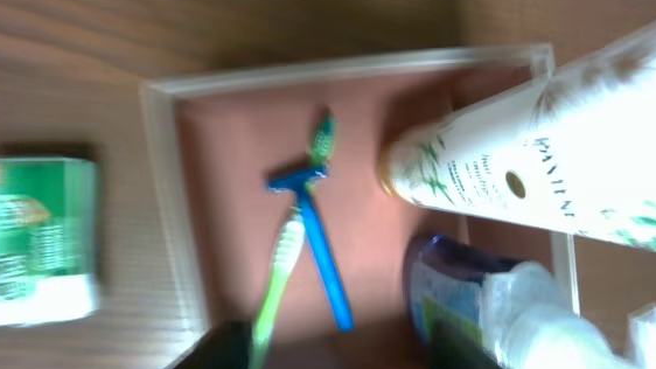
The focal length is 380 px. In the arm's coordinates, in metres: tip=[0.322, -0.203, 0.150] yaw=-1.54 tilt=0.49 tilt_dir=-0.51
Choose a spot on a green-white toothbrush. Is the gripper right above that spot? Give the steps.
Green-white toothbrush: pixel (290, 243)
Where the gripper would land: (260, 244)
Error right in the image ≈ 0.020 m
Error up in the image ≈ -0.001 m
Image right, in the arm's axes = (cos(yaw), sin(yaw)) = (cos(-1.54), sin(-1.54)) = (0.031, -1.000)
Image up, in the arm's axes = (-sin(yaw), cos(yaw)) = (1.000, 0.031)
Move = error right × image right + error up × image up = 0.020 × (0.031, -1.000) + (-0.001) × (1.000, 0.031) = (0.000, -0.020) m
New position = tip + move = (0.322, -0.203) + (0.000, -0.020) = (0.322, -0.223) m
Distance to move = √(0.000² + (-0.020)²) = 0.02000 m
Lined up (within 0.02 m)? 0.02000 ≥ 0.02, so no
